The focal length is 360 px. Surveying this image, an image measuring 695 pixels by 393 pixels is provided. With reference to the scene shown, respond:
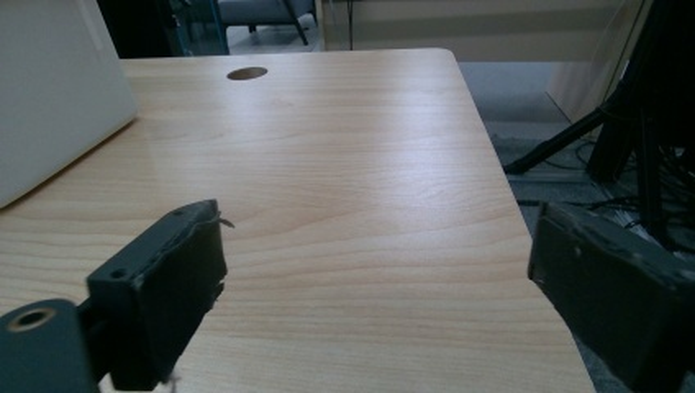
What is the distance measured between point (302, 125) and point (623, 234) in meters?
0.261

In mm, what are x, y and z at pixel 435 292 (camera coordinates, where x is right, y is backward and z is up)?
(39, -157, -43)

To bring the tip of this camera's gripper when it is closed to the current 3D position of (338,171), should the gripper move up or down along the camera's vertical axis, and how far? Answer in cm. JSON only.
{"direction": "up", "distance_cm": 2.4}

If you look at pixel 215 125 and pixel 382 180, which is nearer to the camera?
pixel 382 180

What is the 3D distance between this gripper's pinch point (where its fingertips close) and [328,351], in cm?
6.2

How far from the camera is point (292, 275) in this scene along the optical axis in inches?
6.71

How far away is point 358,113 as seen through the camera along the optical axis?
31.8 centimetres

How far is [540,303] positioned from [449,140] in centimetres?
14.9

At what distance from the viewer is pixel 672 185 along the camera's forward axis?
41.70 inches

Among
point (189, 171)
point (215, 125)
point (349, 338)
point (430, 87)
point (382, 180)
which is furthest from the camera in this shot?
point (430, 87)

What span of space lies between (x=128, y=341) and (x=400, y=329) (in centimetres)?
10.5

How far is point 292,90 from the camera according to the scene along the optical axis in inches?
14.75

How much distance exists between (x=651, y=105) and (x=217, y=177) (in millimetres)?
1224

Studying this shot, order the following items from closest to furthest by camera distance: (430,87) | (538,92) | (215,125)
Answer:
(215,125) → (430,87) → (538,92)

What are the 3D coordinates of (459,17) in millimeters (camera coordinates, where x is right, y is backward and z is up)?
(362, -1134, 574)

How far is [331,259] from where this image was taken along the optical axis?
178mm

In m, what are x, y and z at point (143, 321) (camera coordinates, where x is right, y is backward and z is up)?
(-0.035, -0.062, -0.022)

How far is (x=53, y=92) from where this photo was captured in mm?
244

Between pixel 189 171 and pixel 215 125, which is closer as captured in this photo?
pixel 189 171

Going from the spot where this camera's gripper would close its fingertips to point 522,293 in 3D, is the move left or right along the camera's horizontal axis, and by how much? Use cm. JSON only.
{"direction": "right", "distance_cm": 6.7}

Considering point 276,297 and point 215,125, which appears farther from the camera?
point 215,125

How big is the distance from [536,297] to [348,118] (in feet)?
0.689

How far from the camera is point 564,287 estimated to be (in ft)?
0.258

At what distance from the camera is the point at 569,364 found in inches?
5.04

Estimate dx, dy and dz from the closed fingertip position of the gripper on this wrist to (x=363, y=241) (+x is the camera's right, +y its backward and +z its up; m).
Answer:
(0.000, -0.074, -0.017)

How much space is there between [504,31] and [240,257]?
1.267m

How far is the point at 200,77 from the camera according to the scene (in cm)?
43.3
